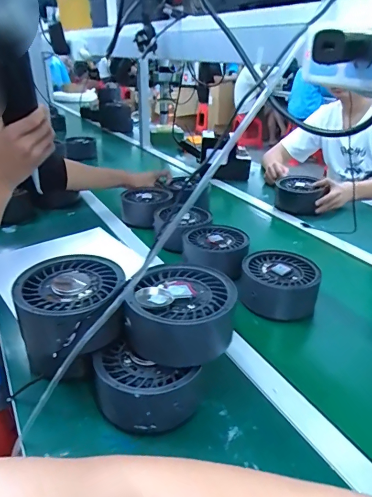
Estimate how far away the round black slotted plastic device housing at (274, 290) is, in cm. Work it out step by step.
Endpoints: (238, 285), (320, 285)
True size ~ 15.1 cm
Apparent size = 320 - 238 = 82 px
Focal length ~ 380 px
Distance from the camera = focal length * true size / apparent size = 380 * 15.1 / 82 = 70.0 cm
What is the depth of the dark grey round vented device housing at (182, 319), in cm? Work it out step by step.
Endpoints: (123, 312), (234, 312)
True size ~ 14.3 cm
Apparent size = 234 - 123 = 111 px
Distance from the camera = focal length * true size / apparent size = 380 * 14.3 / 111 = 49.0 cm
